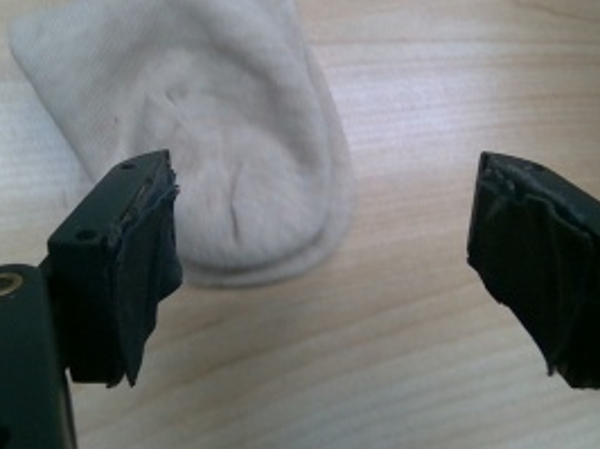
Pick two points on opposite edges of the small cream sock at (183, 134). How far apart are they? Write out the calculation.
Actual size ≈ 8.5 cm
Endpoints: (85, 168), (326, 85)
Size in pixels = √((326 - 85)² + (168 - 85)²) = 255 px
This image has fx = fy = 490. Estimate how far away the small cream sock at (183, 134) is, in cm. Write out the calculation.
Distance = focal length · actual size / size in pixels = 490 · 8.5 / 255 = 16.3 cm
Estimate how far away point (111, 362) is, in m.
0.074
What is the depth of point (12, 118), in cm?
15.5
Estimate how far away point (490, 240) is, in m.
0.096
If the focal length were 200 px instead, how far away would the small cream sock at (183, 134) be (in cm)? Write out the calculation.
Distance = focal length · actual size / size in pixels = 200 · 8.5 / 255 = 6.7 cm
